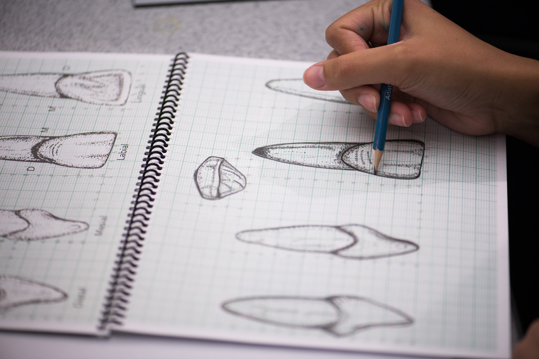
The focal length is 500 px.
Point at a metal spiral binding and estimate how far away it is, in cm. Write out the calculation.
Position in the image: (143, 199)
Endpoints: (104, 328), (182, 52)
Size in the image = √((182 - 104)² + (328 - 52)²) = 287 px
True size ≈ 17.8 cm
Distance = focal length × true size / size in the image = 500 × 17.8 / 287 = 31.0 cm
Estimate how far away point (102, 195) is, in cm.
31.1
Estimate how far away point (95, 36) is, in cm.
39.7
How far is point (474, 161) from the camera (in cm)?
32.1
